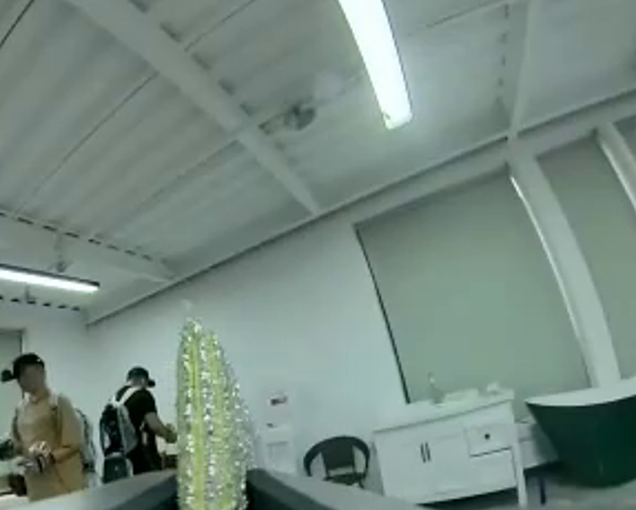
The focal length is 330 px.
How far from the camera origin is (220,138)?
2.26 metres

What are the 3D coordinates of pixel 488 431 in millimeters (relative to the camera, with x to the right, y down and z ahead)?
(1242, 1150, 2117)

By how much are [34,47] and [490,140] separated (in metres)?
3.36

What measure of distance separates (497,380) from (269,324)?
7.259ft

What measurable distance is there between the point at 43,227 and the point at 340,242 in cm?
283.4

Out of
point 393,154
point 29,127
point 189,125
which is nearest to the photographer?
point 29,127

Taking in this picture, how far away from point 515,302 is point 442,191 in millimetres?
1213

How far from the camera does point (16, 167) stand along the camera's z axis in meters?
1.64

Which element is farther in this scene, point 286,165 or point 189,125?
point 286,165

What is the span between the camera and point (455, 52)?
225.6 cm

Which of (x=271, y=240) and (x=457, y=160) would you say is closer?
(x=457, y=160)

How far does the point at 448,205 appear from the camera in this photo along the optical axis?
3291 millimetres

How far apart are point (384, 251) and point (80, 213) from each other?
281.6 centimetres

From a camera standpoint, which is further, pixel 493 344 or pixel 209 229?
pixel 209 229

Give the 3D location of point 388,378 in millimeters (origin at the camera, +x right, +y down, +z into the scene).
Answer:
(679, 1091, 2973)

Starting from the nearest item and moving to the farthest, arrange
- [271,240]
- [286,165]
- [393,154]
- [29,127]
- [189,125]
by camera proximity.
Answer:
[29,127], [189,125], [286,165], [393,154], [271,240]

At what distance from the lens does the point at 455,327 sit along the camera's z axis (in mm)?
2961

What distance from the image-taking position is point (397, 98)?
2.04 metres

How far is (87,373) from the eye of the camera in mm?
3883

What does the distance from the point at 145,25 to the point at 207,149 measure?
1.06 meters

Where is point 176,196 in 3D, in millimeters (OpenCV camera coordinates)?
(-1178, -532, 2668)

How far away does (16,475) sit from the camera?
7.882 feet

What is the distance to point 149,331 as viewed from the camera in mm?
3888
